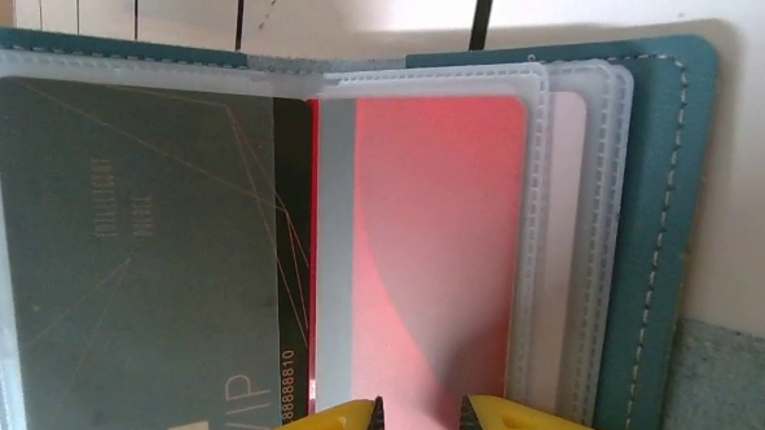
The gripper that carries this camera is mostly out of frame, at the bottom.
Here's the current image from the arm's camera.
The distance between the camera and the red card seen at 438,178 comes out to 9.9 cm.
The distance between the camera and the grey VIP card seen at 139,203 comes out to 9.8 cm.
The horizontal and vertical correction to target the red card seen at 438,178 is 0.3 cm right and 3.8 cm up.
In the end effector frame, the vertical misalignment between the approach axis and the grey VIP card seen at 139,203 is 3.4 cm up.
